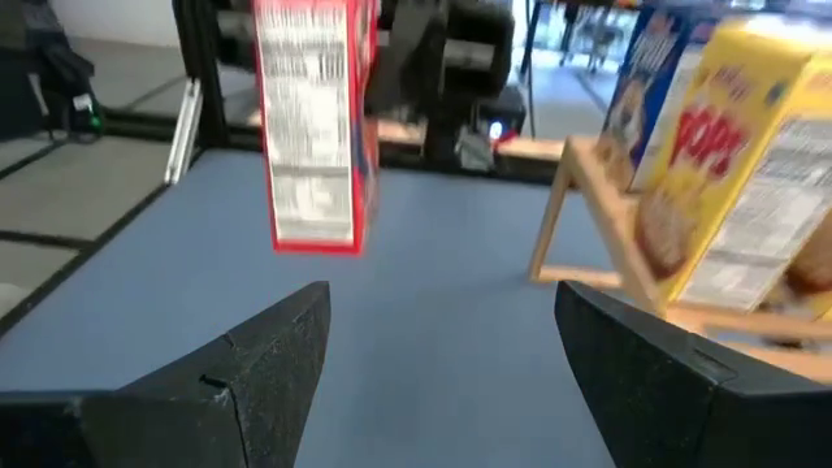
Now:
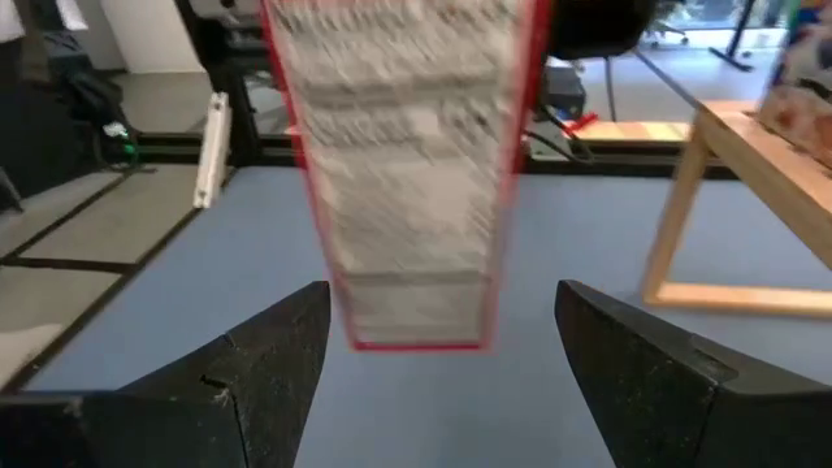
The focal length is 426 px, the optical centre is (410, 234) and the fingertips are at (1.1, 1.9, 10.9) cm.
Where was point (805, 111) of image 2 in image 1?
[613, 152]
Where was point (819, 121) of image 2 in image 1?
[619, 161]
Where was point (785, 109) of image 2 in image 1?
[606, 149]
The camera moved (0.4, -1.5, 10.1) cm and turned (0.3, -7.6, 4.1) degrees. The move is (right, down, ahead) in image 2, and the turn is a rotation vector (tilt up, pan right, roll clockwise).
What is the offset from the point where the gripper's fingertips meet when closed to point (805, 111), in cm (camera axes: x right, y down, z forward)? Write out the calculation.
Same point in image 1: (613, 152)
Lens distortion: small
Corrected for the turn = (613, 152) rotated by (-0.3, 7.6, -4.1) degrees = (680, 131)
Shift in x = 680 - 805 = -125 px
Pixels from centre = 680 - 410 = 270 px
Depth = (focal length × move right - pixels from centre × move ahead) / shift = (426 × 0.4 - 270 × 10.1) / (-125) = (170.4 - 2727) / (-125) = -2556.6 / (-125) = 20.5 cm
Right of the camera ≈ 19.3 cm
Down from the camera ≈ -6.0 cm
Offset = (right, down, depth) - fingertips = (19.3, -6.0, 20.5) - (1.1, 1.9, 10.9) = (18.2, -7.9, 9.6) cm
Between the fingers? no
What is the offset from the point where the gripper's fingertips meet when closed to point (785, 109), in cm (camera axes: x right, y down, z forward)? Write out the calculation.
Same point in image 1: (606, 149)
Lens distortion: small
Corrected for the turn = (606, 149) rotated by (-0.3, 7.6, -4.1) degrees = (672, 128)
Shift in x = 672 - 785 = -113 px
Pixels from centre = 672 - 410 = 262 px
Depth = (focal length × move right - pixels from centre × move ahead) / shift = (426 × 0.4 - 262 × 10.1) / (-113) = (170.4 - 2646.2) / (-113) = -2475.8 / (-113) = 21.9 cm
Right of the camera ≈ 19.6 cm
Down from the camera ≈ -6.5 cm
Offset = (right, down, depth) - fingertips = (19.6, -6.5, 21.9) - (1.1, 1.9, 10.9) = (18.5, -8.4, 11.0) cm
Between the fingers? no
